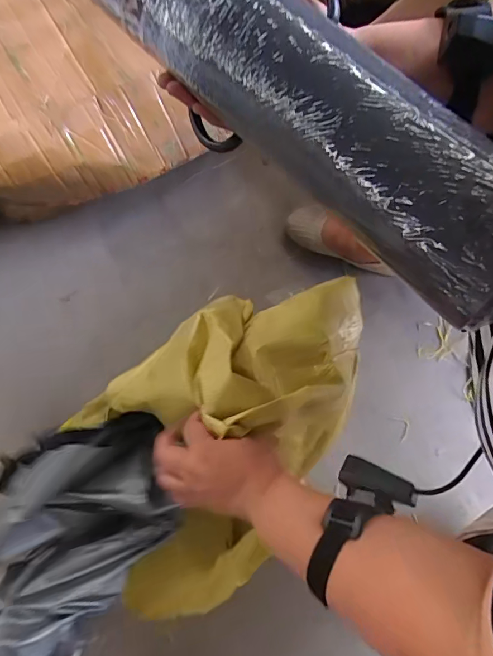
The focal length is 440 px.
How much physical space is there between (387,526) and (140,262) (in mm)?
641

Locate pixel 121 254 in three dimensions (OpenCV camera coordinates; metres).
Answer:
(-0.231, -0.141, 0.842)

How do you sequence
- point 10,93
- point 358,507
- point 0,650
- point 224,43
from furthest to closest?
1. point 10,93
2. point 0,650
3. point 358,507
4. point 224,43

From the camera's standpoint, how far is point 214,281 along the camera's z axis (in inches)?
35.13

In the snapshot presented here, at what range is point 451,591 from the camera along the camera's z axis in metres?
0.318

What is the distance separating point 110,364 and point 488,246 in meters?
0.803

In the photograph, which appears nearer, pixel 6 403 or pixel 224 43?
pixel 224 43

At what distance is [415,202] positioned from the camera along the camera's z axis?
0.235 metres

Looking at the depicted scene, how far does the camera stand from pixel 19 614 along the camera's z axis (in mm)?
485

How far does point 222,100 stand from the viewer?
13.06 inches

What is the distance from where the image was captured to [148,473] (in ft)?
1.753

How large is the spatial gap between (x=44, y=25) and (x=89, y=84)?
12.2cm

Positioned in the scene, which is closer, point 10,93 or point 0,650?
point 0,650

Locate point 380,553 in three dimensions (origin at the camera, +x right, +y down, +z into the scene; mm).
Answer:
(106, 175, 354)

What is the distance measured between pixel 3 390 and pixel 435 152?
0.893m

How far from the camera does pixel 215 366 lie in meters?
0.484

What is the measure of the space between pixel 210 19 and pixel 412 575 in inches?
16.66

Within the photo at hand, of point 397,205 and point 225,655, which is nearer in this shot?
point 397,205

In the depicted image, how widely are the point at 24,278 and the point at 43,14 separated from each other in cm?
44.4

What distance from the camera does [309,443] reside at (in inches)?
25.11

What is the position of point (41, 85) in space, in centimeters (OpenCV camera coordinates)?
(-32.7, -39.2, 70.9)

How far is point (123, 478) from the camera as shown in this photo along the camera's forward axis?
0.527 meters

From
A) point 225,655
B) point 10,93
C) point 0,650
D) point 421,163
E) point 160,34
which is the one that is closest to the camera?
point 421,163
